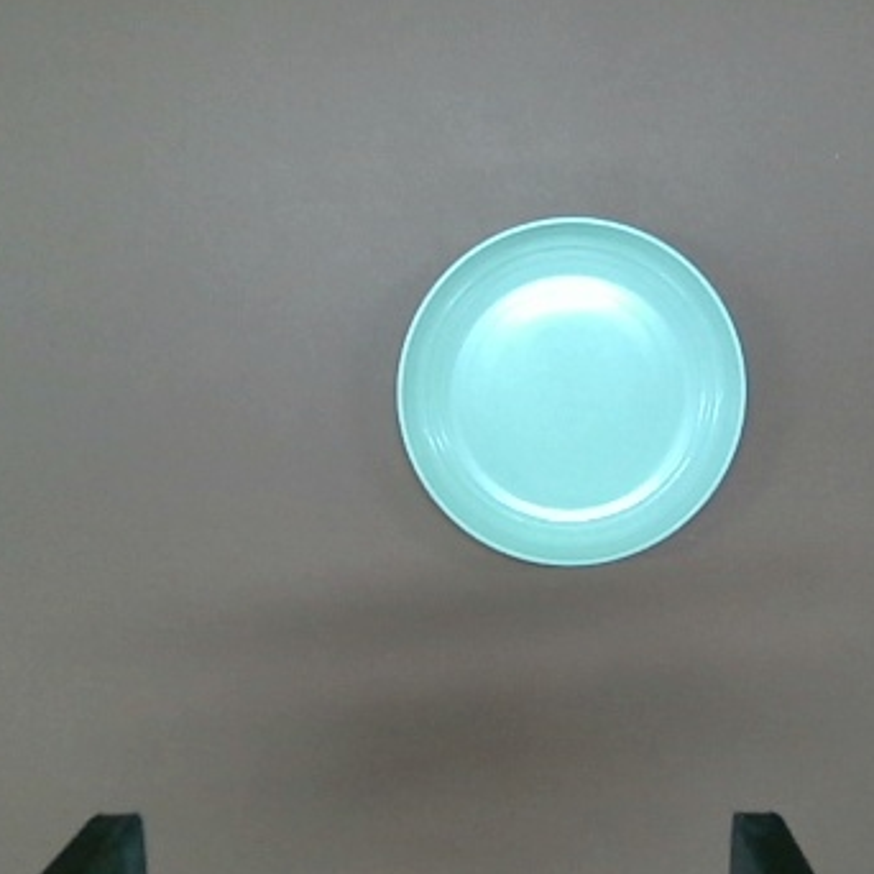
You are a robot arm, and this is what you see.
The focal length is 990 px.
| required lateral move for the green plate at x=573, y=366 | right |
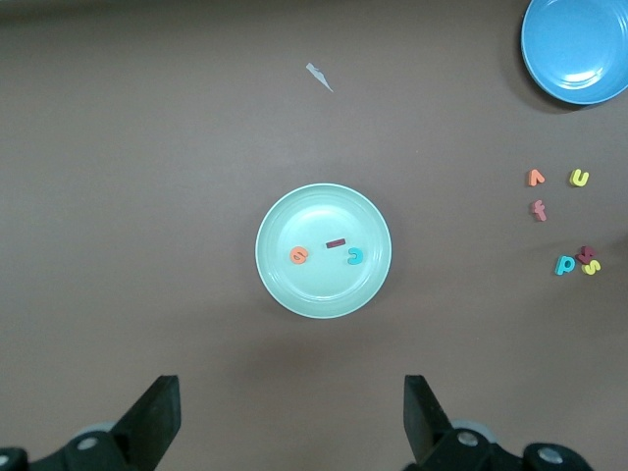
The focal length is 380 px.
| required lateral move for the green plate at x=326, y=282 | right |
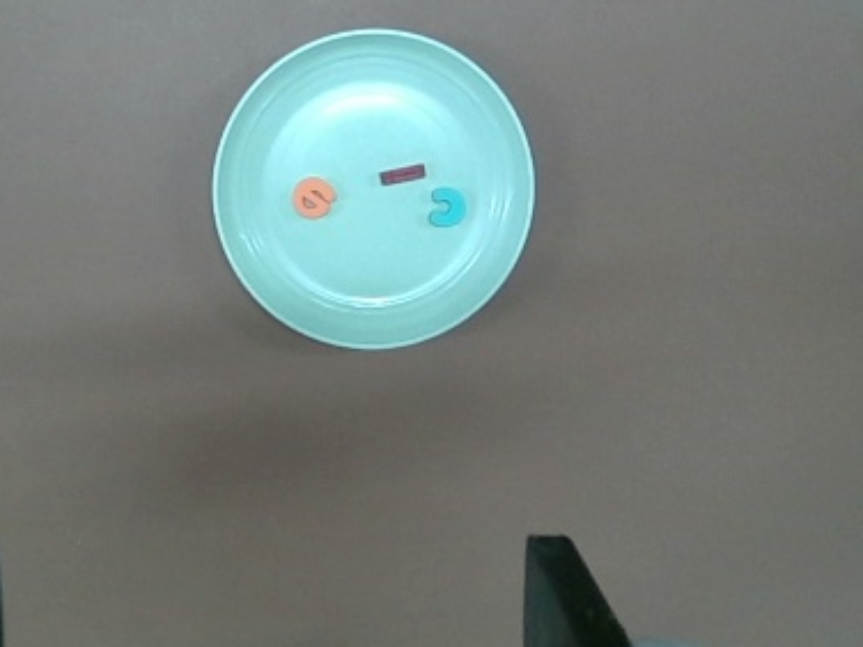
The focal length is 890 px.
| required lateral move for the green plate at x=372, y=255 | right |
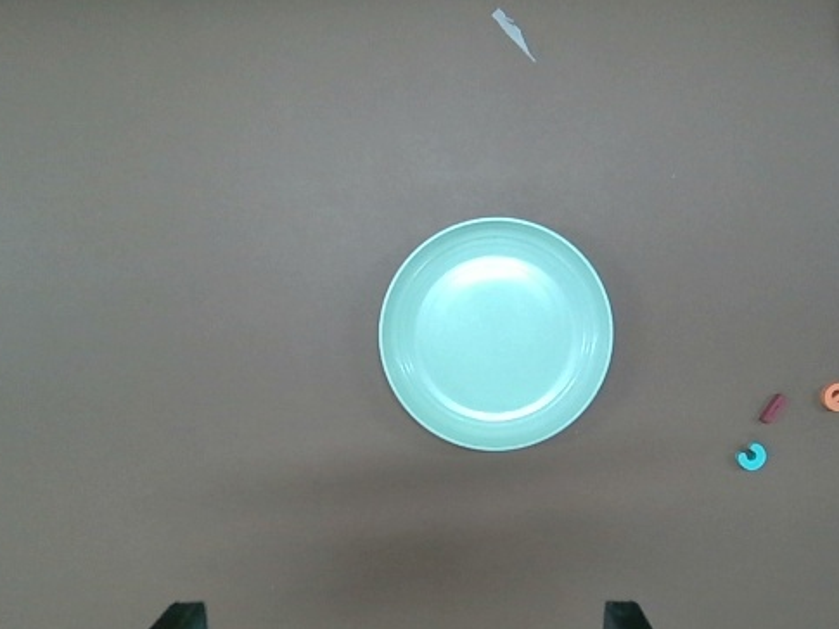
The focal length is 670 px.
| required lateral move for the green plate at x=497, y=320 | right |
